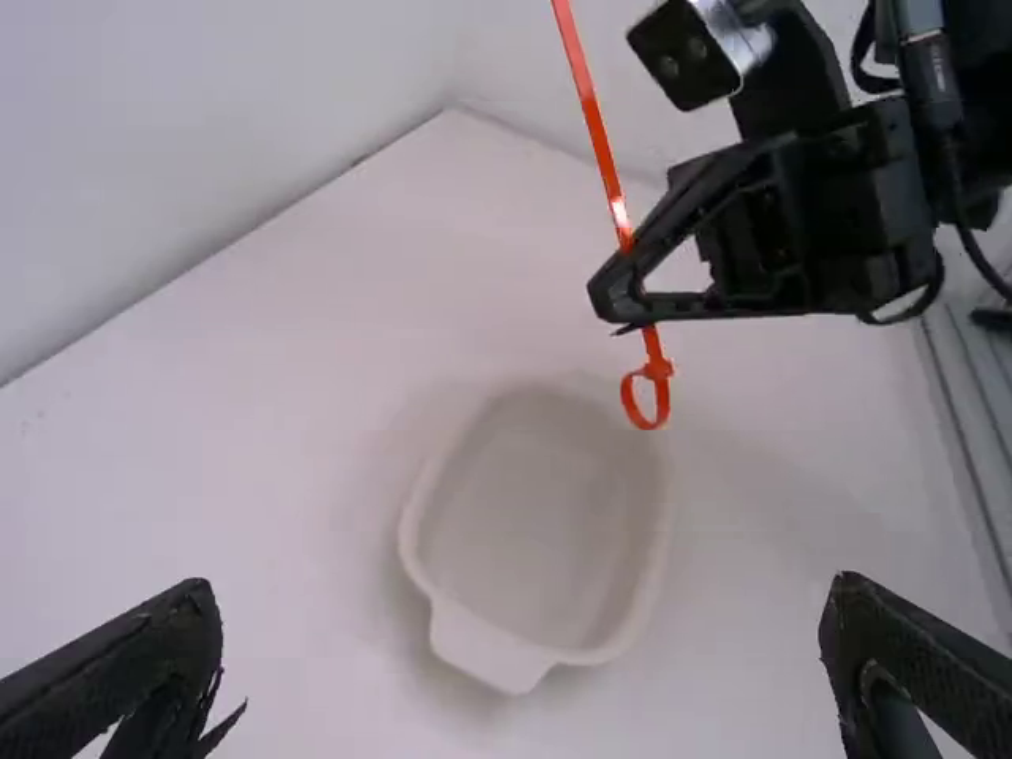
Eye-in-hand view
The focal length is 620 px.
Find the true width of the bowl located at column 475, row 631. Approximately 5.9 inches
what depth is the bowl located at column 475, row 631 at Approximately 11.7 inches
